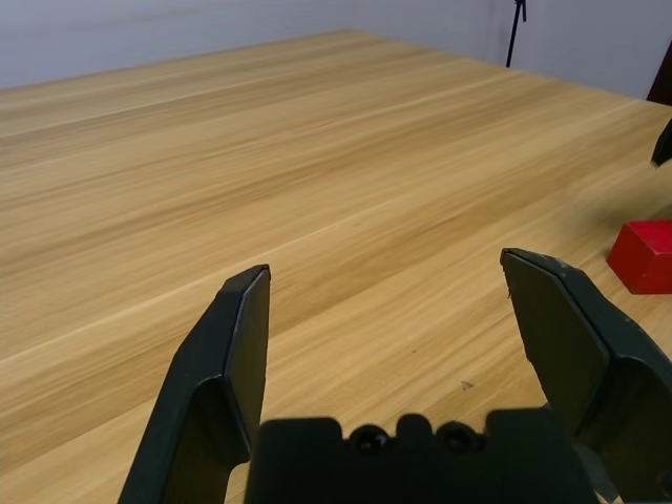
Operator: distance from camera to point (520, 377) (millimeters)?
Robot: It's about 255 mm away.
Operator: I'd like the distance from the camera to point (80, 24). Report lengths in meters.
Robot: Depth: 0.652 m.
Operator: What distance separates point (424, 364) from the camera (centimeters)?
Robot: Point (424, 364) sits about 26.6 cm away.
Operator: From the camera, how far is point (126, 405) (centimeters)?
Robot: Close to 23.1 cm.
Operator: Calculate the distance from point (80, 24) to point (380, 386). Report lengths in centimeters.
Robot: I get 73.9 cm.
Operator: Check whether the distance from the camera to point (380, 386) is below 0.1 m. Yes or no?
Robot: no
